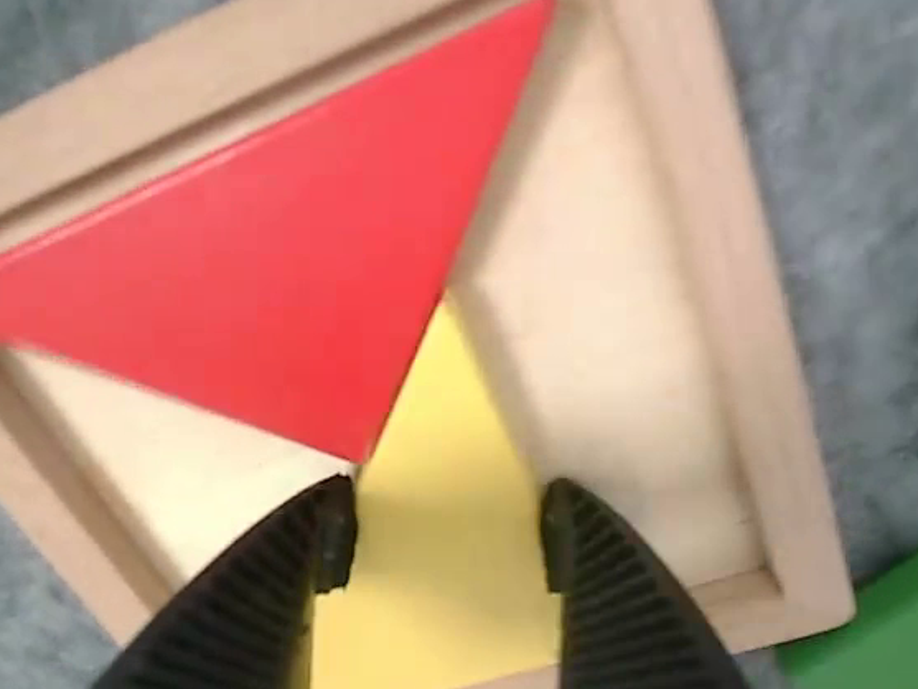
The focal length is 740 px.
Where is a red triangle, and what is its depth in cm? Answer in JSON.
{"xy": [261, 285], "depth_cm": 10.2}
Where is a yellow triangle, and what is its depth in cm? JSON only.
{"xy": [447, 607], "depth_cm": 12.9}
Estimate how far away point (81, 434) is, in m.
0.120
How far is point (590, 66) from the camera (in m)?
0.093
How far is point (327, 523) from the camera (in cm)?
10.9
